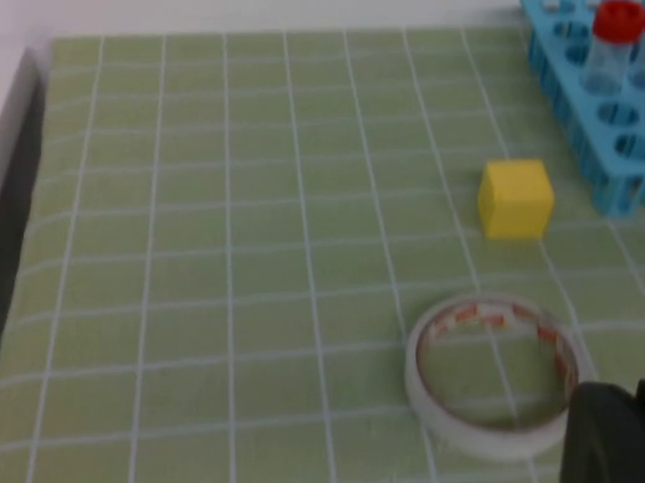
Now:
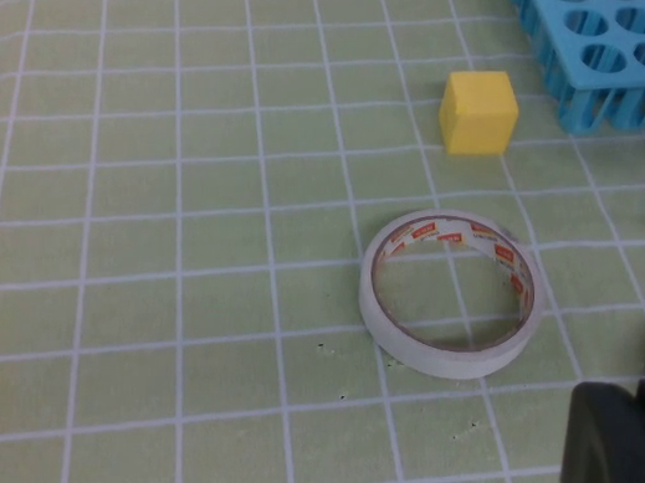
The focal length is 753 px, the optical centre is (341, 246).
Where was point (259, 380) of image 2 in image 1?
[309, 462]
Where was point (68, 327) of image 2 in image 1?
[127, 410]
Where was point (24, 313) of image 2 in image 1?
[85, 397]
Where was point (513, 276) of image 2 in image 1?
[557, 357]
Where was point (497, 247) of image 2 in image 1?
[539, 329]
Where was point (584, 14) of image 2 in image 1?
[615, 106]
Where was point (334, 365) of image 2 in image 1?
[383, 447]
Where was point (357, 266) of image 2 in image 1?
[401, 348]
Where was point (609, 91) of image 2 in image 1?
[642, 177]
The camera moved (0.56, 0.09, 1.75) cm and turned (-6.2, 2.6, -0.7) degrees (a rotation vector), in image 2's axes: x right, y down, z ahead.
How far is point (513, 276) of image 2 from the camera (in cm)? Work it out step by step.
Match in image 1: (557, 357)
Lens distortion: small
Without the rotation = (557, 357) rotated by (6.2, -2.6, 0.7) degrees = (518, 276)
Parallax in x = 518 - 513 = 5 px, too small to triangulate
Depth by eye ≈ 41.2 cm
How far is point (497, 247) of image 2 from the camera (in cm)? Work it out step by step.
Match in image 1: (539, 329)
Lens distortion: small
Without the rotation = (539, 329) rotated by (6.2, -2.6, 0.7) degrees = (501, 249)
Parallax in x = 501 - 497 = 4 px, too small to triangulate
Depth by eye ≈ 41.6 cm
